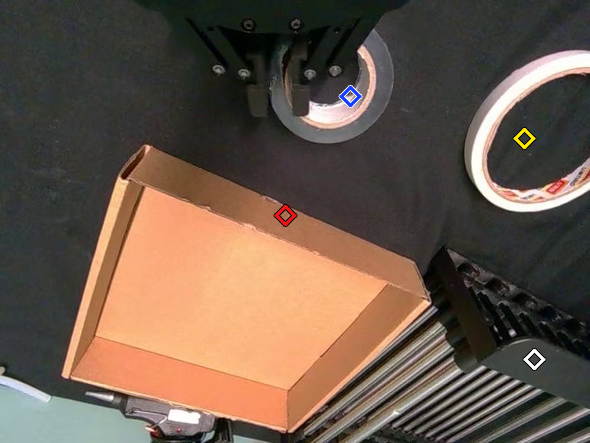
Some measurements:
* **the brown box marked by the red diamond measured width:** 0.20 m.
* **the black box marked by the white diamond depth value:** 0.19 m.
